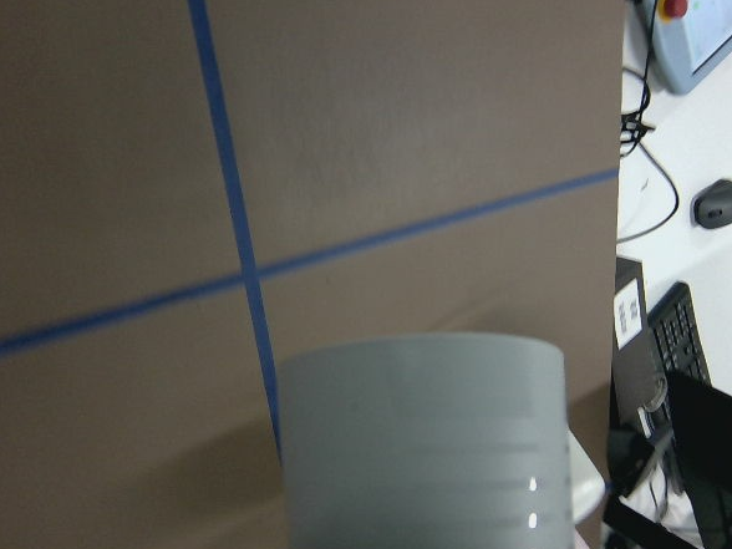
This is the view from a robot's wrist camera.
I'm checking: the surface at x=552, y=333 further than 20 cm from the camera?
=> yep
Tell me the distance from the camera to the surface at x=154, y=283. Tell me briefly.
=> About 35.8 cm.
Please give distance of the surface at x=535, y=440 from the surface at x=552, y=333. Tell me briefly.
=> Approximately 49.8 cm.
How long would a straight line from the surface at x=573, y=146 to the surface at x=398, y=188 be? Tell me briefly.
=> Estimated: 20.0 cm.
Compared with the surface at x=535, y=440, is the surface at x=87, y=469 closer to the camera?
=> nope
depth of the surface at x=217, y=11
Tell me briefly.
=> The camera is 33.7 cm from the surface at x=217, y=11.
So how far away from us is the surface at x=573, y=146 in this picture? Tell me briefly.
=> The camera is 53.3 cm from the surface at x=573, y=146.
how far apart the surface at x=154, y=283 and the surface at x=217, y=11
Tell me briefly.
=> Straight line: 16.6 cm.
